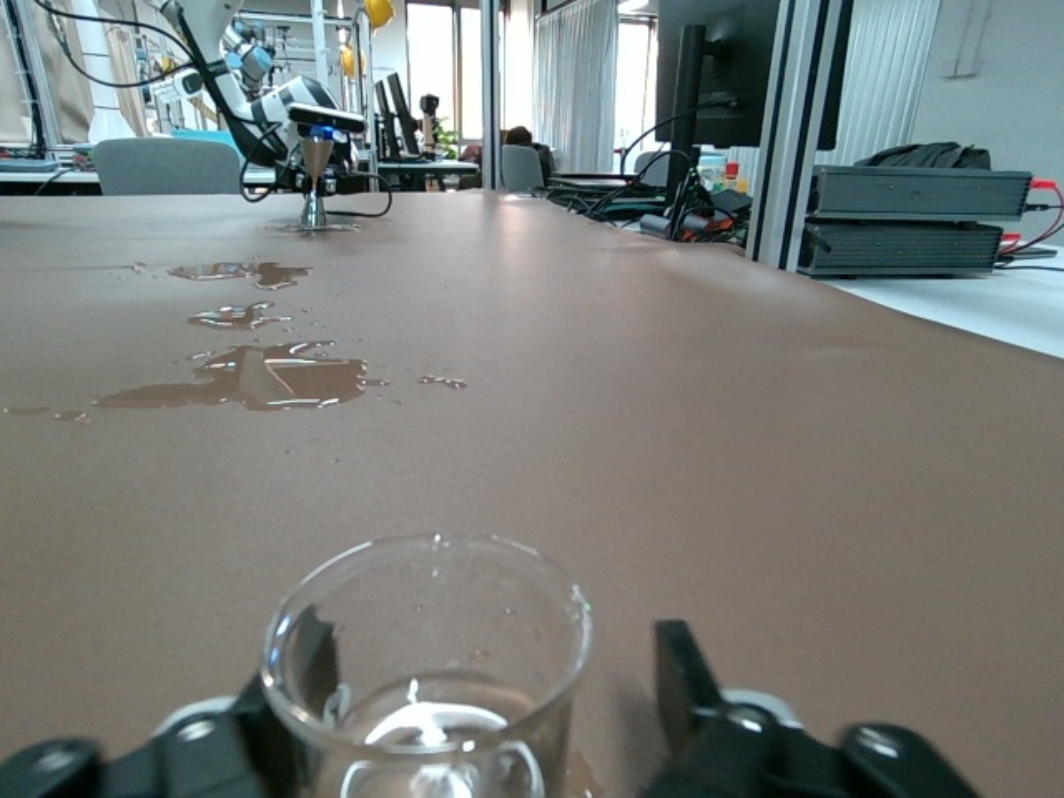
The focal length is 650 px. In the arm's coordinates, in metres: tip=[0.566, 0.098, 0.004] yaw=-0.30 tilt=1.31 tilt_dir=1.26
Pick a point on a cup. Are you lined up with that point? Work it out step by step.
Cup: at (426, 657)
Going straight down, the gripper lands at: (492, 685)
Offset right in the image ≈ -0.018 m
Offset up in the image ≈ 0.005 m
Image right, in the arm's axes = (cos(yaw), sin(yaw)) = (cos(-0.30), sin(-0.30)) = (0.955, -0.296)
Image up, in the arm's axes = (-sin(yaw), cos(yaw)) = (0.296, 0.955)
Move = offset right * image right + offset up * image up = -0.018 * (0.955, -0.296) + 0.005 * (0.296, 0.955) = (-0.016, 0.010) m
New position = tip + move = (0.566, 0.098) + (-0.016, 0.010) = (0.550, 0.108) m
Length of the move = sqrt((-0.016)^2 + 0.010^2) = 0.019 m
Lined up (within 0.02 m)? 0.019 < 0.02, so yes
